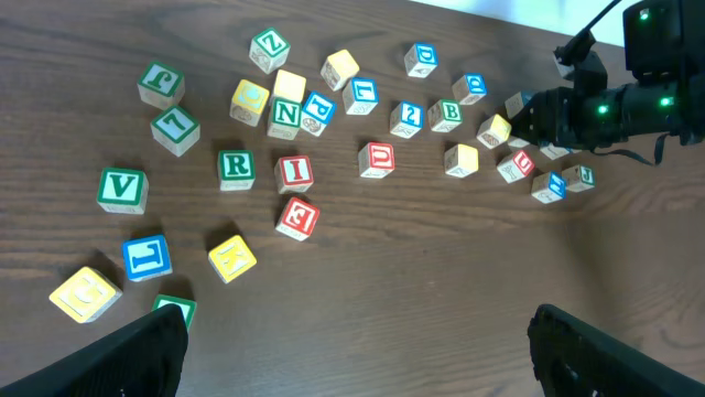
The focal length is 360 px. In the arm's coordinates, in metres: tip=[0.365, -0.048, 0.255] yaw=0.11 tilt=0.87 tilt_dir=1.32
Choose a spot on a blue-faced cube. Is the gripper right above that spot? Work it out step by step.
Blue-faced cube: pixel (145, 251)
Spot straight below the gripper: (239, 322)
Gap right in the image ≈ -0.082 m
Gap up in the image ≈ 0.052 m
Image right, in the arm's axes = (cos(yaw), sin(yaw)) = (cos(0.11), sin(0.11)) = (0.994, 0.110)
Image up, in the arm's axes = (-sin(yaw), cos(yaw)) = (-0.110, 0.994)
Move = gap right × image right + gap up × image up = -0.082 × (0.994, 0.110) + 0.052 × (-0.110, 0.994) = (-0.087, 0.043) m
Target = tip + move = (0.365, -0.048) + (-0.087, 0.043) = (0.278, -0.005) m
Length of the move = √((-0.087)² + 0.043²) = 0.097 m
Lined up (within 0.02 m)? 0.097 ≥ 0.02, so no
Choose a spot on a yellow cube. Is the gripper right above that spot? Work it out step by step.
Yellow cube: pixel (231, 258)
Spot straight below the gripper: (239, 322)
Gap right in the image ≈ -0.016 m
Gap up in the image ≈ 0.053 m
Image right, in the arm's axes = (cos(yaw), sin(yaw)) = (cos(0.11), sin(0.11)) = (0.994, 0.110)
Image up, in the arm's axes = (-sin(yaw), cos(yaw)) = (-0.110, 0.994)
Move = gap right × image right + gap up × image up = -0.016 × (0.994, 0.110) + 0.053 × (-0.110, 0.994) = (-0.022, 0.051) m
Target = tip + move = (0.365, -0.048) + (-0.022, 0.051) = (0.343, 0.003) m
Length of the move = √((-0.022)² + 0.051²) = 0.056 m
Lined up (within 0.02 m)? 0.056 ≥ 0.02, so no
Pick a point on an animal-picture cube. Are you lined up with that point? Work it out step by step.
Animal-picture cube: pixel (162, 83)
Spot straight below the gripper: (239, 322)
Gap right in the image ≈ -0.096 m
Gap up in the image ≈ 0.206 m
Image right, in the arm's axes = (cos(yaw), sin(yaw)) = (cos(0.11), sin(0.11)) = (0.994, 0.110)
Image up, in the arm's axes = (-sin(yaw), cos(yaw)) = (-0.110, 0.994)
Move = gap right × image right + gap up × image up = -0.096 × (0.994, 0.110) + 0.206 × (-0.110, 0.994) = (-0.118, 0.194) m
Target = tip + move = (0.365, -0.048) + (-0.118, 0.194) = (0.247, 0.146) m
Length of the move = √((-0.118)² + 0.194²) = 0.227 m
Lined up (within 0.02 m)? 0.227 ≥ 0.02, so no
